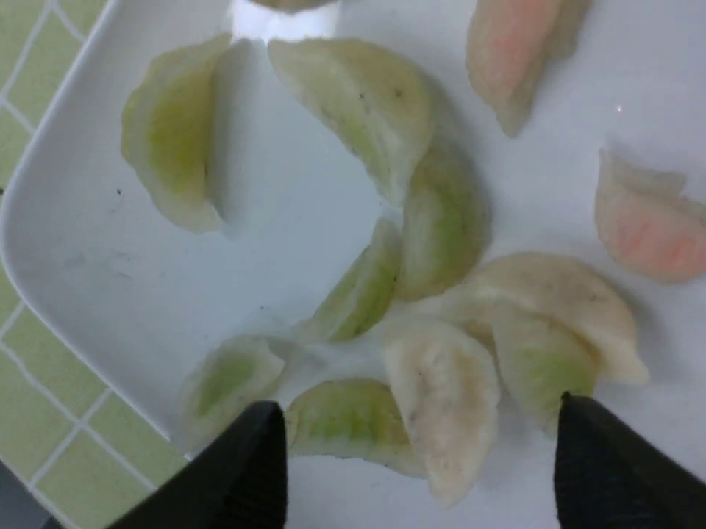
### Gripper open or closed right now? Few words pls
Open, fingers apart

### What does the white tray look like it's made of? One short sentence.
It looks like smooth, glossy plastic or ceramic.

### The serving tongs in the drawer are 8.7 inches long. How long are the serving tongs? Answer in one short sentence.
The serving tongs are 8.7 inches long.

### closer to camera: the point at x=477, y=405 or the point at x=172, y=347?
point at x=477, y=405

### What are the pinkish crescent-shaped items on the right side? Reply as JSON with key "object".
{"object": "dumplings"}

